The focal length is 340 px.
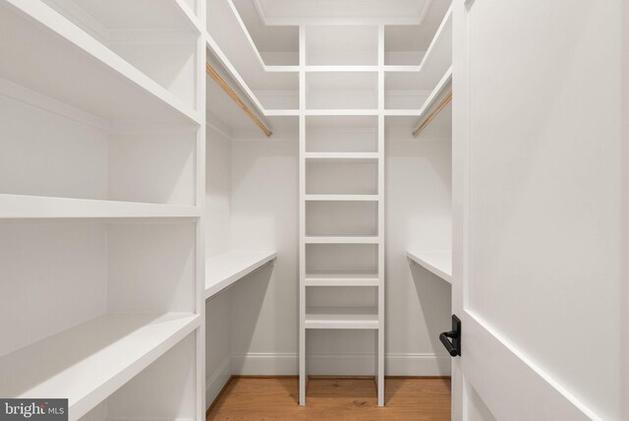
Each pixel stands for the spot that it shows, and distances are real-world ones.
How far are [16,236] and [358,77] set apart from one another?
6.06 feet

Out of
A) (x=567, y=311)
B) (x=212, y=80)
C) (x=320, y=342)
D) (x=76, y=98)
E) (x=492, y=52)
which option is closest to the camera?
(x=567, y=311)

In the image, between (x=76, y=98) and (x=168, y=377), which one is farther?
(x=168, y=377)

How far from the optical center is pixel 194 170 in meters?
1.03

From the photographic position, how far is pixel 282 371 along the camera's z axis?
235 centimetres

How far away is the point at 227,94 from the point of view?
1.57 meters

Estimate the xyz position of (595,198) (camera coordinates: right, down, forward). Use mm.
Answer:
(335, -15, 408)

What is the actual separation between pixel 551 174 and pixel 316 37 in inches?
75.1

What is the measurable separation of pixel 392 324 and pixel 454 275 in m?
1.60

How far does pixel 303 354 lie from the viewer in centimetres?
198

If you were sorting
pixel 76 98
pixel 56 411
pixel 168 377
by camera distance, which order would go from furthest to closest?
pixel 168 377 → pixel 76 98 → pixel 56 411

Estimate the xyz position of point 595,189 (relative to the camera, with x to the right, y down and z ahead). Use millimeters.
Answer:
(335, -25, 408)

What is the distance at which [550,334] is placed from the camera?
1.60 ft

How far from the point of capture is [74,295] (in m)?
0.91

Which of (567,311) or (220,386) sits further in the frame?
(220,386)

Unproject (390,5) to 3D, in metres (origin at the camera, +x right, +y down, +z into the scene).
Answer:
(0.43, -1.16, 1.93)

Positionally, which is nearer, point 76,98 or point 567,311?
point 567,311

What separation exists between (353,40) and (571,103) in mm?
1901

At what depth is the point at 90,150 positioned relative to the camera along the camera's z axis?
0.96 metres

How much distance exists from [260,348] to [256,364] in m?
0.11

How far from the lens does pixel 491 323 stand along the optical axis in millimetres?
680

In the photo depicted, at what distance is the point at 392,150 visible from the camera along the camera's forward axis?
236cm

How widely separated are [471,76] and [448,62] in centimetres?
121
